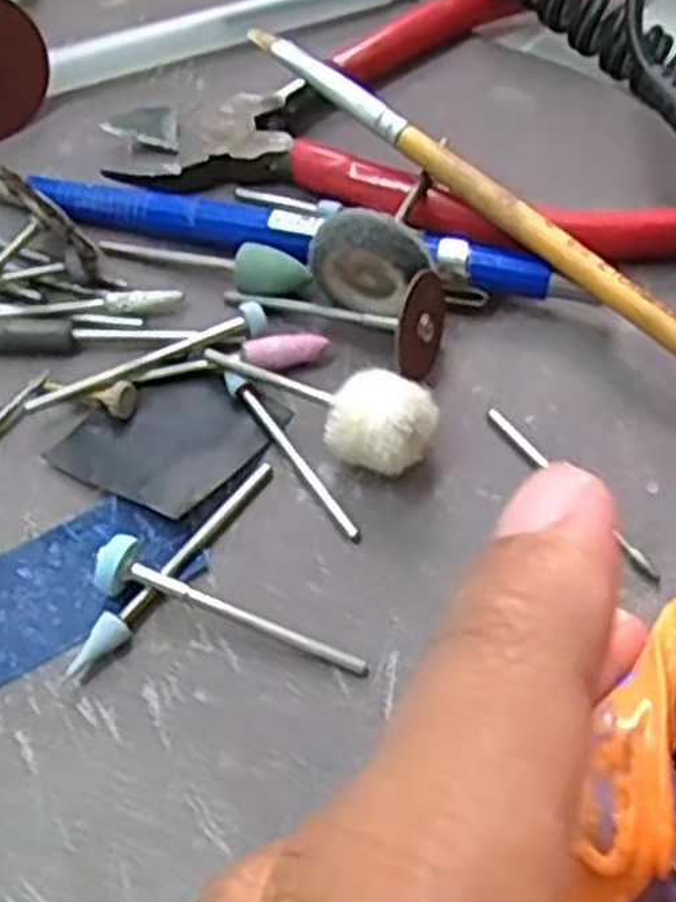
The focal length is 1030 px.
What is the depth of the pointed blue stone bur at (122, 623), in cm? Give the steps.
Edges: (66, 677), (272, 470)
Actual span ≈ 4.9 cm
Span in the image = √((272 − 66)² + (677 − 470)²) = 292 px
Depth = focal length × actual span / span in the image = 1030 × 4.9 / 292 = 17.3 cm
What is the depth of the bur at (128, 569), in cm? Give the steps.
Edges: (93, 574), (366, 662)
Actual span ≈ 4.7 cm
Span in the image = √((366 − 93)² + (662 − 574)²) = 287 px
Depth = focal length × actual span / span in the image = 1030 × 4.7 / 287 = 16.9 cm
